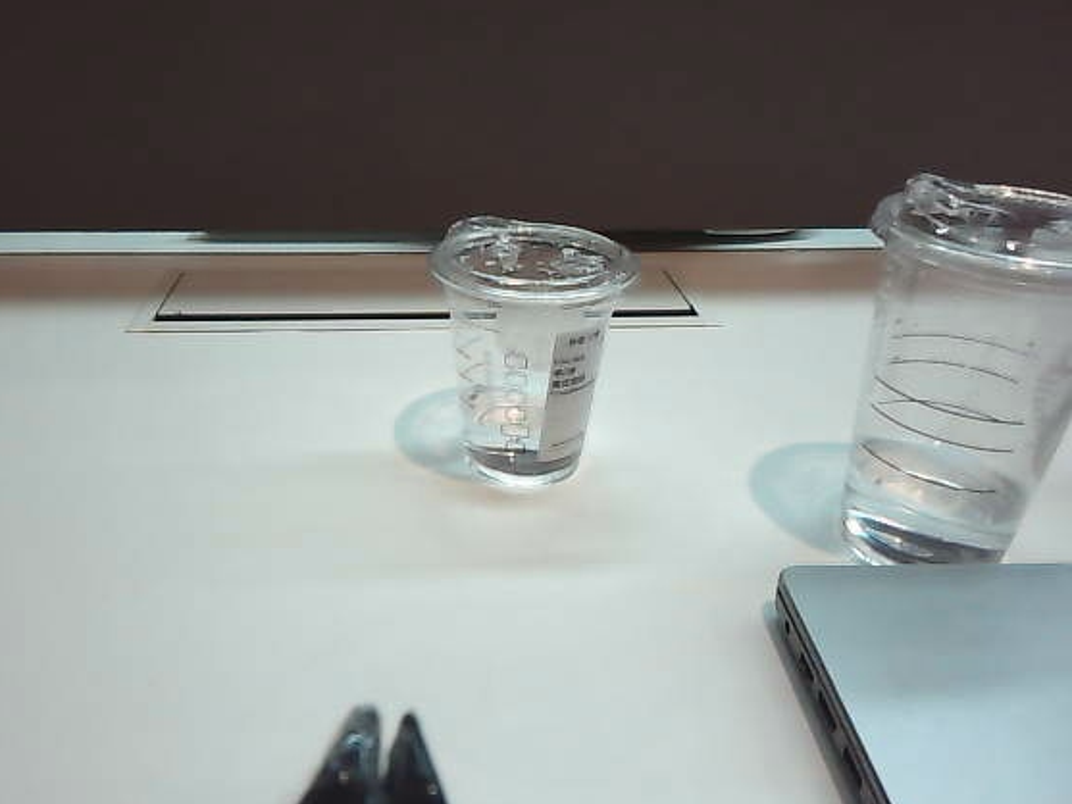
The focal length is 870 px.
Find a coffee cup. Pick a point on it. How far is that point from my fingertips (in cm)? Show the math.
Where the fingertips would meet: pixel (387, 746), depth ≈ 9.5 cm
Coffee cup: pixel (961, 381), depth ≈ 31.6 cm
Forward = object depth − fingertip depth = 31.6 − 9.5 = 22.1 cm
Right of the fingertips ≈ 18.5 cm
Down from the fingertips ≈ -4.3 cm
Straight-line distance = √(forward² + right² + down²) = √(22.1² + 18.5² + (-4.3)²) = 29.1 cm
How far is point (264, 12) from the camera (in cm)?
59.5
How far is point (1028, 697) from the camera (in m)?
0.28
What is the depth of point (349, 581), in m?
0.36
